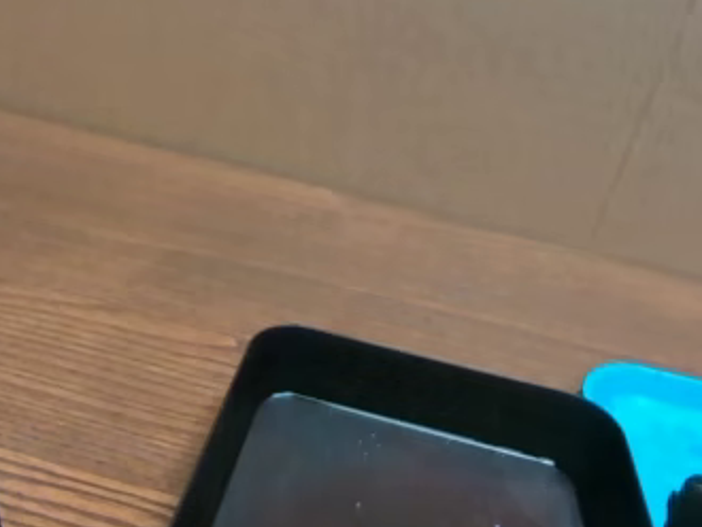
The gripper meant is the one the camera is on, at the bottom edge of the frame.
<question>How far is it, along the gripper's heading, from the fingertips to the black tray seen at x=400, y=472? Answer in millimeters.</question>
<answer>188 millimeters.</answer>
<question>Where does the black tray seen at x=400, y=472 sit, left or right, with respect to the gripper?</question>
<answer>Right.</answer>
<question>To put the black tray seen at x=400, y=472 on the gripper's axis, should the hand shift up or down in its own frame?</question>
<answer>Down.</answer>
